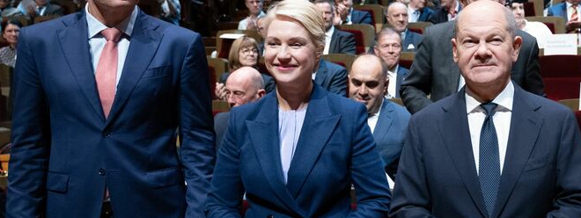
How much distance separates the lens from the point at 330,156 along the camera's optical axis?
6.50ft

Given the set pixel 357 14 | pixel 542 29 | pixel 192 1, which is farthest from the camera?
pixel 192 1

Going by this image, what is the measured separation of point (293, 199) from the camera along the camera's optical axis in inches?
77.4

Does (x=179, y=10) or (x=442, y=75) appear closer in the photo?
(x=442, y=75)

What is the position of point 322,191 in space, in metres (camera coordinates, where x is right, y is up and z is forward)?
(0.07, -0.18, 1.96)

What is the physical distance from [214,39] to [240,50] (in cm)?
371

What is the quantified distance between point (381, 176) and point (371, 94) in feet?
4.51

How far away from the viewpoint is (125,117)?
1.95m

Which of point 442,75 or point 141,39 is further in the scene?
point 442,75

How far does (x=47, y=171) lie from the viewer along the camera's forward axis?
6.66 feet

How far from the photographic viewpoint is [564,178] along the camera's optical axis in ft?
6.04

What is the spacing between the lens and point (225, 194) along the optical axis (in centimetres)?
204

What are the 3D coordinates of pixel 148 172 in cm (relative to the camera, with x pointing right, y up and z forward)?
(-31, -14, 200)

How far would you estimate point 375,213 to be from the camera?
199 cm

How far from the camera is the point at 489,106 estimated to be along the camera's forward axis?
1.93m

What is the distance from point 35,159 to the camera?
1998 mm

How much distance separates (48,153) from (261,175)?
1.59ft

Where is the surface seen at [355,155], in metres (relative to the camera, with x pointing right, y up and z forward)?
(0.14, -0.10, 2.00)

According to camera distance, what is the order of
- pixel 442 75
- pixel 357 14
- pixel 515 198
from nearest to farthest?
pixel 515 198
pixel 442 75
pixel 357 14

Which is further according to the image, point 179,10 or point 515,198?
point 179,10

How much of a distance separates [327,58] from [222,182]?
4.07 metres

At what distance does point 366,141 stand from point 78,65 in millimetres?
649

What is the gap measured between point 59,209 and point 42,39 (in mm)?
377
